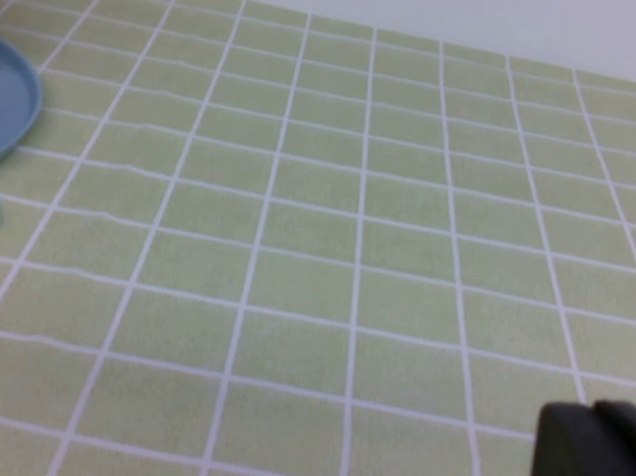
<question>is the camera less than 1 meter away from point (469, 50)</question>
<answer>yes</answer>
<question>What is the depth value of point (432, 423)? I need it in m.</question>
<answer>0.306 meters</answer>
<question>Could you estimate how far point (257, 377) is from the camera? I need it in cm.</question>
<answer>30.5 centimeters</answer>
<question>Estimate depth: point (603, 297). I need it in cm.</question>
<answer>38.4 centimeters</answer>
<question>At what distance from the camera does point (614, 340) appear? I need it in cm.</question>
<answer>36.4 centimeters</answer>
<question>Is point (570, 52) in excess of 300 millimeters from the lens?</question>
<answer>yes</answer>
